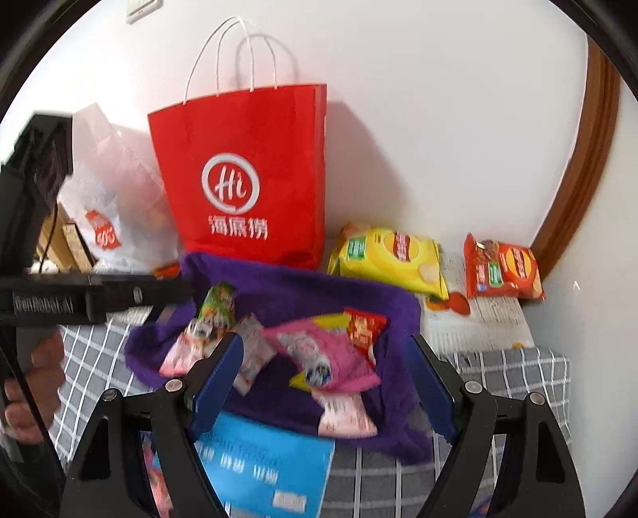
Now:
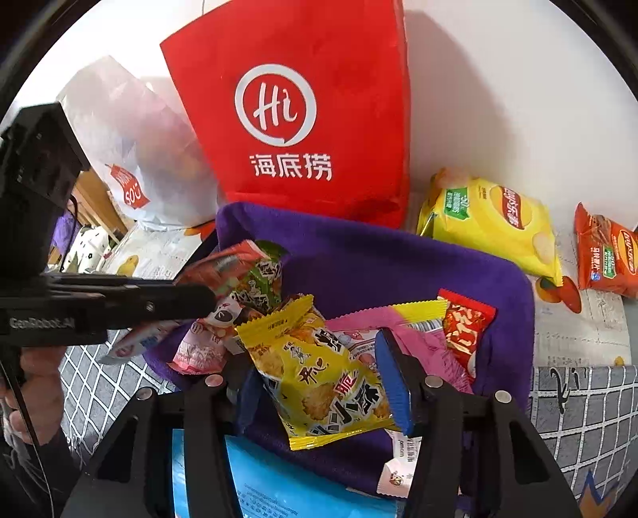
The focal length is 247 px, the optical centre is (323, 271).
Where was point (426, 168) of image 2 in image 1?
[337, 222]
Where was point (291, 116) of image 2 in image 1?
[242, 193]
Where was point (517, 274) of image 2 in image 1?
[402, 294]
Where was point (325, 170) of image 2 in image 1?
[263, 232]
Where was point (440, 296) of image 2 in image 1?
[344, 311]
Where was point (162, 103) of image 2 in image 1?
[137, 161]
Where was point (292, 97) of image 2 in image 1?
[243, 180]
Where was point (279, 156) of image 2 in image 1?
[231, 220]
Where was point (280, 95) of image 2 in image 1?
[235, 178]
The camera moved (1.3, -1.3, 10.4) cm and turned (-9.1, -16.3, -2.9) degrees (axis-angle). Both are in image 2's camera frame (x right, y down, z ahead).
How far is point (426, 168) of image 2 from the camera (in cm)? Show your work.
Same point in image 1: (337, 222)
Lens distortion: too large to triangulate
Estimated depth ≈ 28.4 cm
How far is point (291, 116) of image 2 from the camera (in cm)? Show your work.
Same point in image 1: (242, 193)
Lens distortion: too large to triangulate
Estimated depth ≈ 18.2 cm
